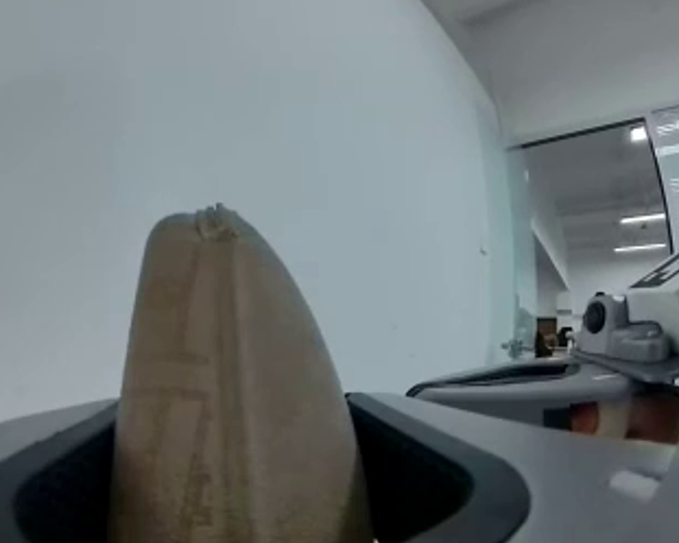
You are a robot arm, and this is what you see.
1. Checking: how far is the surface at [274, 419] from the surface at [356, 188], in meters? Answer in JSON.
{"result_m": 0.735}
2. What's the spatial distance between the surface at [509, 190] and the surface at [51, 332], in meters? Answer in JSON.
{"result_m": 2.259}
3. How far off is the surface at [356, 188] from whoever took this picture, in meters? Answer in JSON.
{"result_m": 0.765}
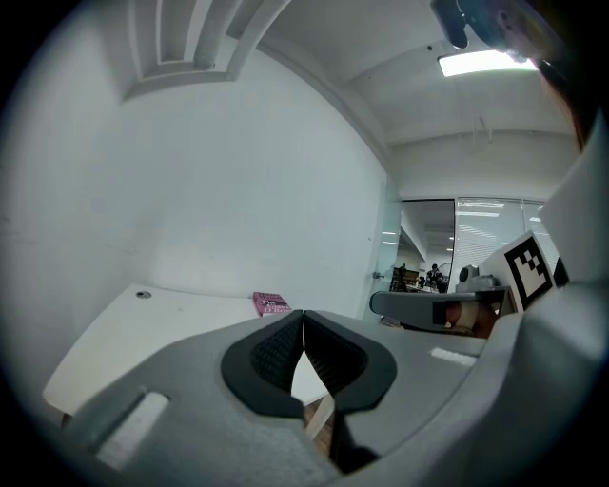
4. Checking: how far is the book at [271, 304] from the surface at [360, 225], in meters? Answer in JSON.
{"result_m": 1.211}
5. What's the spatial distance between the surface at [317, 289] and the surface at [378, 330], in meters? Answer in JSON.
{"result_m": 1.127}
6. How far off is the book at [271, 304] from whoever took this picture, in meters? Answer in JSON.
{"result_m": 0.675}
